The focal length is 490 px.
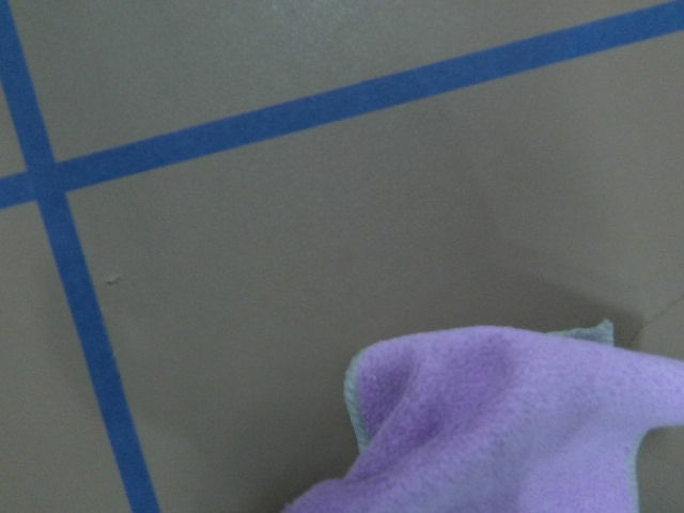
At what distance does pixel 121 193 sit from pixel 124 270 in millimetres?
26

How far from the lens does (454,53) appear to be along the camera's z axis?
6.45 inches

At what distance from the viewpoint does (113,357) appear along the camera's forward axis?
0.172m

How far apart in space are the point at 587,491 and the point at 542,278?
70 millimetres

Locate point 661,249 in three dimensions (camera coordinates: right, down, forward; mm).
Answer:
(110, -2, 171)

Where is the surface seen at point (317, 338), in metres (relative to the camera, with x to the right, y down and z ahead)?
(-0.009, 0.029, 0.172)

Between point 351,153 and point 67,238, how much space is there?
100mm

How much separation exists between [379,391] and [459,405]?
0.101ft

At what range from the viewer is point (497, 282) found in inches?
6.74

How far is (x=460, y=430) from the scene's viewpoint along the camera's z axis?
0.128 meters

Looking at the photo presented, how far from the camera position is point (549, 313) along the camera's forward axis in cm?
17.2

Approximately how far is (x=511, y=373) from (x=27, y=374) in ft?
0.526

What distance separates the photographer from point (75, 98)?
0.537 feet

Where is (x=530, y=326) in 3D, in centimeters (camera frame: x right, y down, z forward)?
(6.5, 2.5, 17.2)

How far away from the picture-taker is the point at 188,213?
16.8cm

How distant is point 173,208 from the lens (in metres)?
0.168

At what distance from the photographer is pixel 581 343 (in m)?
0.138

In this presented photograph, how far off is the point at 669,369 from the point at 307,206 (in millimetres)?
120
